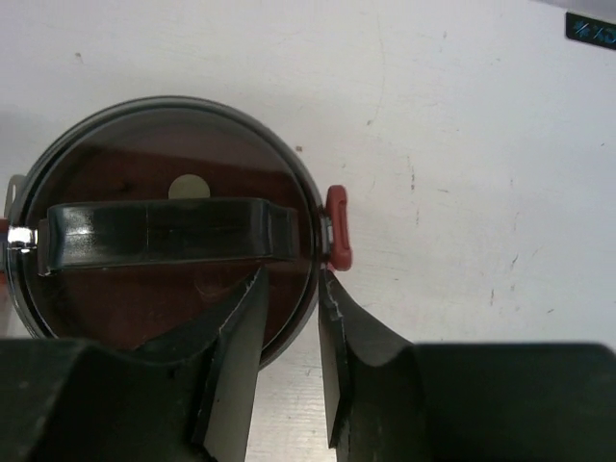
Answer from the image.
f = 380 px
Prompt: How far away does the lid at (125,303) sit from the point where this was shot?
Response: 6.6 inches

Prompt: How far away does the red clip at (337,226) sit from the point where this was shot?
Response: 6.5 inches

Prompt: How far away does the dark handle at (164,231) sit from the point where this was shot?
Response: 5.5 inches

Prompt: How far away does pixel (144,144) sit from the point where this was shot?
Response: 7.0 inches

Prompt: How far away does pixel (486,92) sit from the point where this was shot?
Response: 15.2 inches

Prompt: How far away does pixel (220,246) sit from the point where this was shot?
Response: 5.7 inches

